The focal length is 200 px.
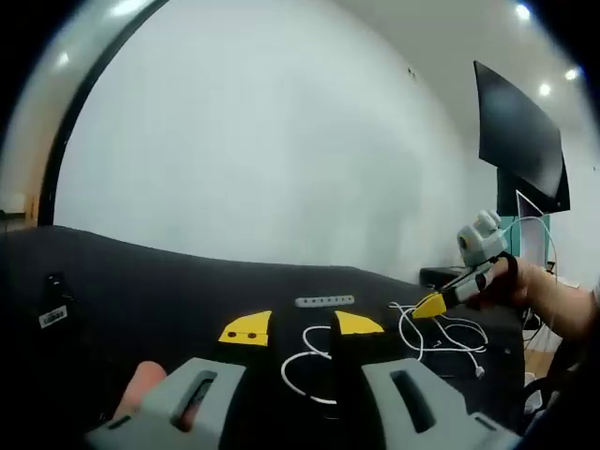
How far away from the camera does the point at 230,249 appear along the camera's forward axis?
56.3 cm

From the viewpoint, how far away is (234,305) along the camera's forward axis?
26.0 cm

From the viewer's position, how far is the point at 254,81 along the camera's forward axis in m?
0.54

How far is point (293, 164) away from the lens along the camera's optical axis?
2.131 ft

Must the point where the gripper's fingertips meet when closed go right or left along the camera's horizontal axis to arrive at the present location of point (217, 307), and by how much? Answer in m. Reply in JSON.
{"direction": "left", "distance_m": 0.115}

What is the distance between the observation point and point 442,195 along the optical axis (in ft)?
4.21

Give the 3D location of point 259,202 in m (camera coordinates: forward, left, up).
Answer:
(0.600, 0.140, 0.070)

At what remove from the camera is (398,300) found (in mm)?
398

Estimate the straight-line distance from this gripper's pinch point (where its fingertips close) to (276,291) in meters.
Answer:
0.26

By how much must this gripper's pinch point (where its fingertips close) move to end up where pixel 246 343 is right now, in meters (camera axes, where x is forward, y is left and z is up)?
(-0.051, 0.023, -0.002)

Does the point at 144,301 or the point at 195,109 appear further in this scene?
the point at 195,109

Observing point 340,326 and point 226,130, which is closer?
point 340,326

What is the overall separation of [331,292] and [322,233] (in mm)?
332

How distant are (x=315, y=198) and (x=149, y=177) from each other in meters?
0.55

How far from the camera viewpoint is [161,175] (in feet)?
1.44

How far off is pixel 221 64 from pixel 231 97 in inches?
6.23

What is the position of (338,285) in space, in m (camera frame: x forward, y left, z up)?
(0.486, -0.088, -0.155)

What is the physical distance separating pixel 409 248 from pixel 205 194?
3.498ft

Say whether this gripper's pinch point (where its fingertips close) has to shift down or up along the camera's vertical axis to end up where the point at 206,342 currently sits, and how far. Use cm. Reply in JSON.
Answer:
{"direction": "down", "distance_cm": 6.4}

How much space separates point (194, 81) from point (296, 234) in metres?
0.64

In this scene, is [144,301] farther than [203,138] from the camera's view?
No

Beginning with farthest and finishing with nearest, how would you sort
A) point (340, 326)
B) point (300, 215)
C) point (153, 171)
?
point (300, 215)
point (153, 171)
point (340, 326)

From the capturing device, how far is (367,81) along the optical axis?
0.82 metres

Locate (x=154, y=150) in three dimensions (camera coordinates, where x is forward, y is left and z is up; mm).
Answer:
(415, 427, 211)

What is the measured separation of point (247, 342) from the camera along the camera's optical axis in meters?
0.07

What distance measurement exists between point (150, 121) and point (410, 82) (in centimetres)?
162.6

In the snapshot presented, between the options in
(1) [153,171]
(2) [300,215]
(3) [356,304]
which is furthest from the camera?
(2) [300,215]
